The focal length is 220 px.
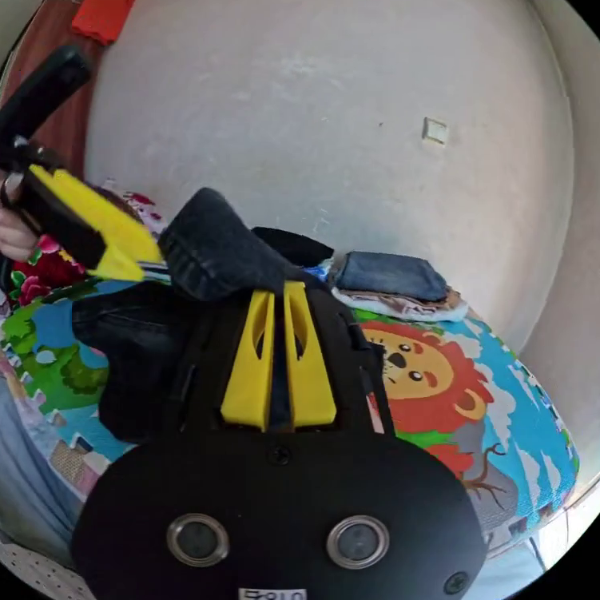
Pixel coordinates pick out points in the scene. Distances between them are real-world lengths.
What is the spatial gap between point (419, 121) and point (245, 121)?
929 millimetres

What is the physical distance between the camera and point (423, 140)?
0.87 metres

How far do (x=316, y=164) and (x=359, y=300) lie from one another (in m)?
0.72

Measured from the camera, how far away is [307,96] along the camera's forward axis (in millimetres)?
849

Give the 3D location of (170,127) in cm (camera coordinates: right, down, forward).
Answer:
(-77.7, -104.7, 95.9)

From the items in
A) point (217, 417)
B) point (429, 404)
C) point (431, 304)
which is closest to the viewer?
point (217, 417)

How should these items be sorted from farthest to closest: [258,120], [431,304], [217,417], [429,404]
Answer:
[258,120] → [431,304] → [429,404] → [217,417]

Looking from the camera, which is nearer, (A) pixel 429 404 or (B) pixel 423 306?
(A) pixel 429 404

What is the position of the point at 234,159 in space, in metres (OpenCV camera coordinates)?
(-0.349, -0.766, 1.034)

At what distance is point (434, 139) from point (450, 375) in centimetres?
111.7

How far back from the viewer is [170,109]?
90.4 cm

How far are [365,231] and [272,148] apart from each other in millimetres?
665

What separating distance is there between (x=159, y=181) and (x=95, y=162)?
29.21 inches

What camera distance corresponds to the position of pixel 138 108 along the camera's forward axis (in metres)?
0.89

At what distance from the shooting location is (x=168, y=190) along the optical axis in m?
1.13

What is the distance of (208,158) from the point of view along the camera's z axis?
104.0 centimetres

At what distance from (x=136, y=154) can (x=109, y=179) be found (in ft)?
0.89

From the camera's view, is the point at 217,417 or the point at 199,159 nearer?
the point at 217,417

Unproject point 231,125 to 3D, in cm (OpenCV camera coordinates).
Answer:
(-36.1, -95.2, 94.8)

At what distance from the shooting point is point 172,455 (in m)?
0.04

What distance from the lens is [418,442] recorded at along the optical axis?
34.3 cm

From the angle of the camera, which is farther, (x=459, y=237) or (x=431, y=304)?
(x=459, y=237)

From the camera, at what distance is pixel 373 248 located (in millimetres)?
1163
